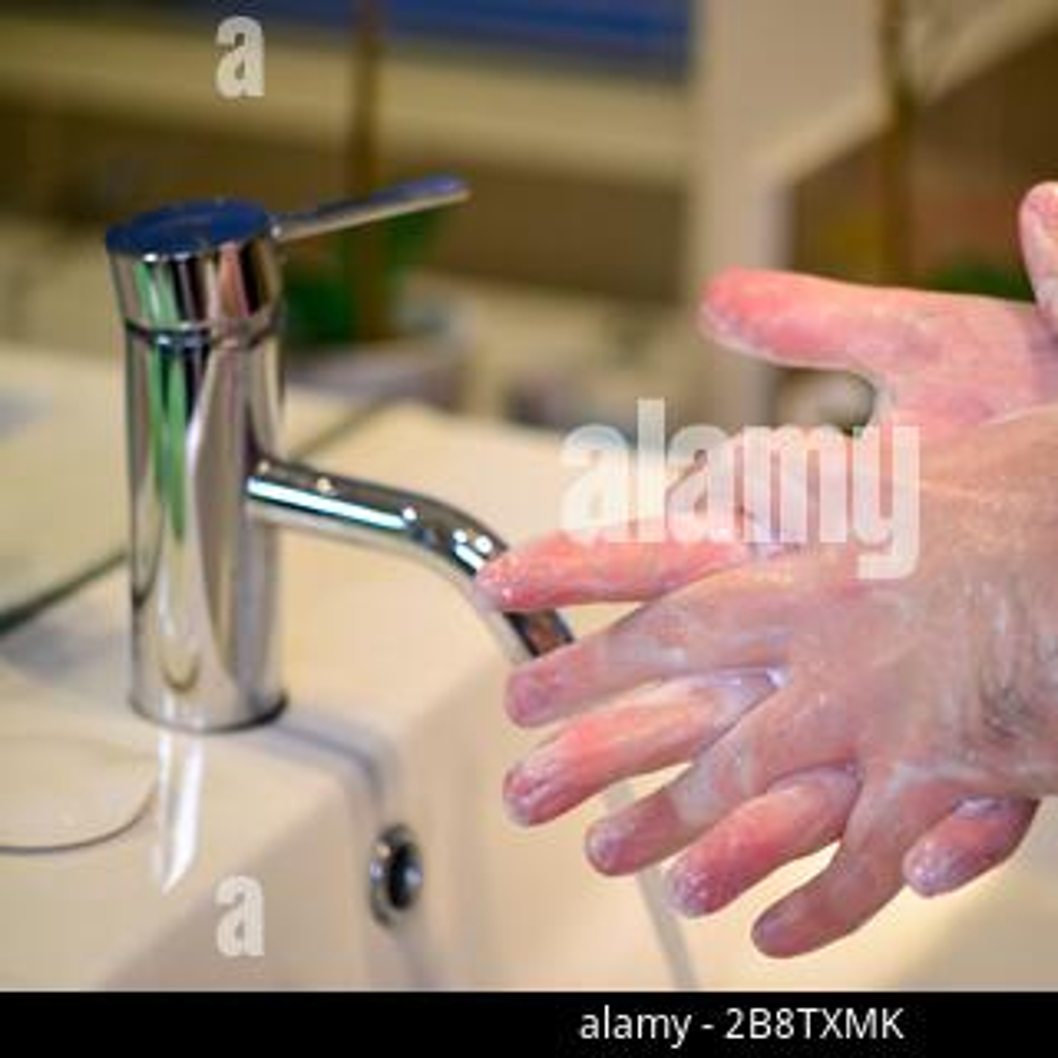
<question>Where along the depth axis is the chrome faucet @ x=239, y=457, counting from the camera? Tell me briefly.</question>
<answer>Approximately 83.5 cm.</answer>
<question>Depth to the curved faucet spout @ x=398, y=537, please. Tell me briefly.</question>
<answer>The curved faucet spout @ x=398, y=537 sits about 82.8 cm away.</answer>
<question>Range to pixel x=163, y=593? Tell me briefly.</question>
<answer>Close to 84.9 cm.</answer>
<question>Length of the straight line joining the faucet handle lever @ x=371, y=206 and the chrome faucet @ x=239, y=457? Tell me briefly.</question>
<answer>They're about 7.6 cm apart.</answer>
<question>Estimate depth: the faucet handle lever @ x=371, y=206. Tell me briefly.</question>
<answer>83.0 cm.</answer>
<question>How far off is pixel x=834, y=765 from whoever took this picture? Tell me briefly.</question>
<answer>I'd say 77.4 cm.</answer>
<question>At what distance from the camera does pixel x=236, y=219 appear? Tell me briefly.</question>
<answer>Its depth is about 81.3 cm.</answer>
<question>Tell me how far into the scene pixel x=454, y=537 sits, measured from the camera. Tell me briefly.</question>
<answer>Maybe 82.1 cm.</answer>
